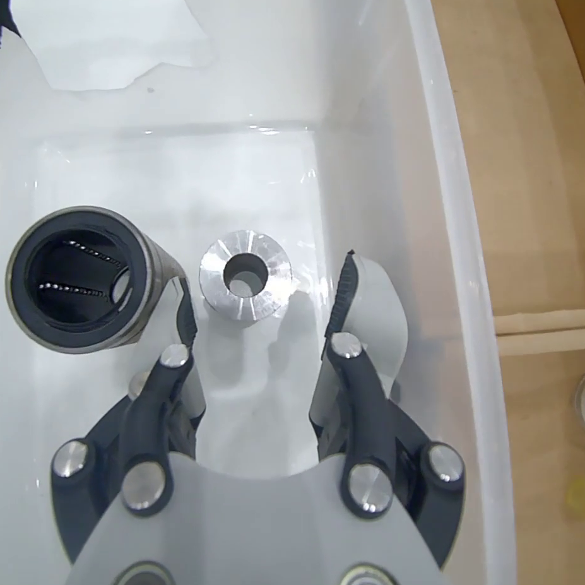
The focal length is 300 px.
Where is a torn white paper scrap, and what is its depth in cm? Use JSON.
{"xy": [105, 27], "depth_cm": 11.5}
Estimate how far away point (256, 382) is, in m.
0.169
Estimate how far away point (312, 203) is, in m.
0.183
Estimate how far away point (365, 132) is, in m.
0.137
